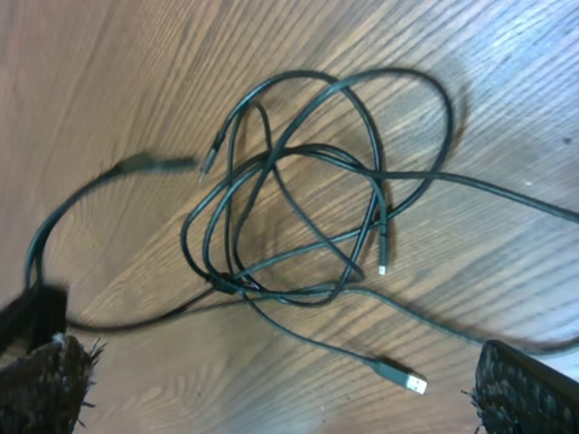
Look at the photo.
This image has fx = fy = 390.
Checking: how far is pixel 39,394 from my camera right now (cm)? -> 7.8 cm
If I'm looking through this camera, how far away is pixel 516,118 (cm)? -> 22.1 cm
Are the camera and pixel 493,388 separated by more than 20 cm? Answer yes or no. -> no
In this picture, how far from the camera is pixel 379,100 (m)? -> 0.265 m
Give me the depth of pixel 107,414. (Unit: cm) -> 71.3 cm
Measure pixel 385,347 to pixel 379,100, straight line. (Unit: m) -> 0.193 m
